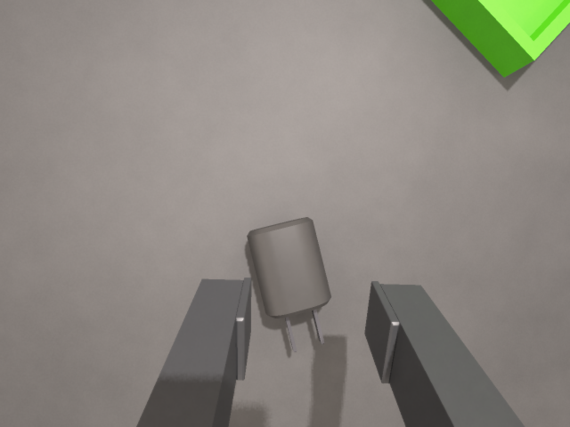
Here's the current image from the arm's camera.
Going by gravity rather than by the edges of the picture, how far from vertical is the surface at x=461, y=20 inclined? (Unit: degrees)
About 0°.
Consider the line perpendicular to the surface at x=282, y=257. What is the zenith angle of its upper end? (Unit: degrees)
About 0°.
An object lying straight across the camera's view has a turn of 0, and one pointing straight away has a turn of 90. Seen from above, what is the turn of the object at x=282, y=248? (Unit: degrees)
About 76°.
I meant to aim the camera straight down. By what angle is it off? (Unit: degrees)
About 6°.
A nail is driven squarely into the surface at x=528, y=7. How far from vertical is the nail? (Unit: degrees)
About 0°.
